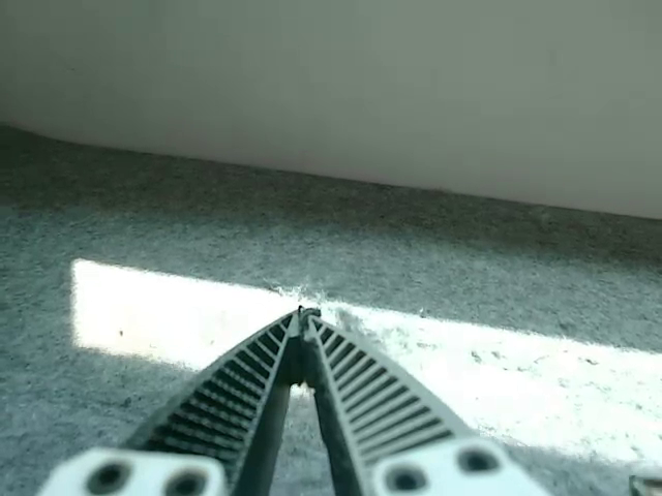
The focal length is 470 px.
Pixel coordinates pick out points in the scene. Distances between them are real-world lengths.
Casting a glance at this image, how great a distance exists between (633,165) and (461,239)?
177 mm

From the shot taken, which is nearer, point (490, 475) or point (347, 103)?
point (490, 475)

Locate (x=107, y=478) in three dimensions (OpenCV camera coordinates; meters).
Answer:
(-0.034, 0.035, 0.071)

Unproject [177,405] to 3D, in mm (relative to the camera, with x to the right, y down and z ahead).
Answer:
(-30, 30, 90)

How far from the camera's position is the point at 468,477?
0.229 feet

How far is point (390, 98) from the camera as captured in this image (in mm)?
427

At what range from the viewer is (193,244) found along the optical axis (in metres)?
0.36

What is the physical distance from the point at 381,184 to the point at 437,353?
0.22m

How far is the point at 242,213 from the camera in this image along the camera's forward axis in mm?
408

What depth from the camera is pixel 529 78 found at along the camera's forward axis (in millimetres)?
398

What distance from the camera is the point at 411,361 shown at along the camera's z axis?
0.28 metres

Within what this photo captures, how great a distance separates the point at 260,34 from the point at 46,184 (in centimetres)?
23.8

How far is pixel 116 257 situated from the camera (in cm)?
34.5

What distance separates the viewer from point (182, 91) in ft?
1.50

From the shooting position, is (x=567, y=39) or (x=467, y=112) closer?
(x=567, y=39)

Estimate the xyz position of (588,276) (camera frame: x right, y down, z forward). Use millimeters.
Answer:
(199, 22, 363)

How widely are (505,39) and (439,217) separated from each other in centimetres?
15.5

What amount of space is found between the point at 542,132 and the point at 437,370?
26.1 cm

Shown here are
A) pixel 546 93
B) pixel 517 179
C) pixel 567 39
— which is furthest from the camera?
pixel 517 179

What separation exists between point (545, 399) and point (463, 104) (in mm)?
264

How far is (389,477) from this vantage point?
7.1 centimetres

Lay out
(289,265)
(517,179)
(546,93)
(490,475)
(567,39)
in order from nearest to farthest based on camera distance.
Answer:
1. (490,475)
2. (289,265)
3. (567,39)
4. (546,93)
5. (517,179)

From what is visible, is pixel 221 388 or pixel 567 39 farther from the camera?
pixel 567 39
